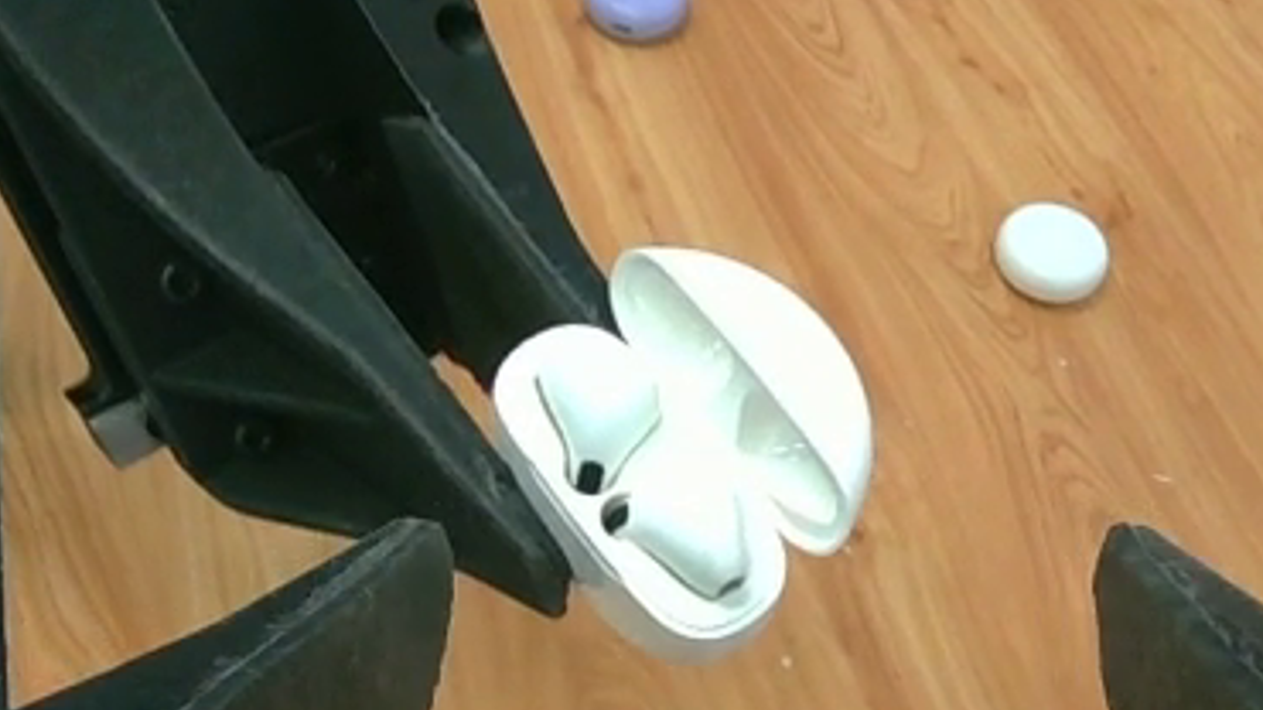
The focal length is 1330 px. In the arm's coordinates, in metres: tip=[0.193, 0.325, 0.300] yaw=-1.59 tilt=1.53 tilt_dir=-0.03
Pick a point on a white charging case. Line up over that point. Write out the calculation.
White charging case: pixel (762, 394)
Spot straight below the gripper: (744, 639)
Error right in the picture ~ -0.001 m
Error up in the picture ~ 0.028 m
Picture right, in the arm's axes = (cos(yaw), sin(yaw)) = (cos(-1.59), sin(-1.59)) = (-0.019, -1.000)
Picture up, in the arm's axes = (-sin(yaw), cos(yaw)) = (1.000, -0.019)
Move = error right * picture right + error up * picture up = -0.001 * (-0.019, -1.000) + 0.028 * (1.000, -0.019) = (0.028, 0.000) m
Goal = tip + move = (0.193, 0.325) + (0.028, 0.000) = (0.221, 0.325) m
Length of the move = sqrt(0.028**2 + 0.000**2) = 0.028 m
Lined up to begin with (within 0.02 m)? 0.028 >= 0.02, so no
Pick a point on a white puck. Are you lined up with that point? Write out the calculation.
White puck: pixel (1053, 254)
Spot straight below the gripper: (744, 639)
Error right in the picture ~ 0.154 m
Error up in the picture ~ 0.319 m
Picture right, in the arm's axes = (cos(yaw), sin(yaw)) = (cos(-1.59), sin(-1.59)) = (-0.019, -1.000)
Picture up, in the arm's axes = (-sin(yaw), cos(yaw)) = (1.000, -0.019)
Move = error right * picture right + error up * picture up = 0.154 * (-0.019, -1.000) + 0.319 * (1.000, -0.019) = (0.316, -0.160) m
Goal = tip + move = (0.193, 0.325) + (0.316, -0.160) = (0.509, 0.165) m
Length of the move = sqrt(0.316**2 + (-0.160)**2) = 0.354 m
Lined up (within 0.02 m)? 0.354 >= 0.02, so no
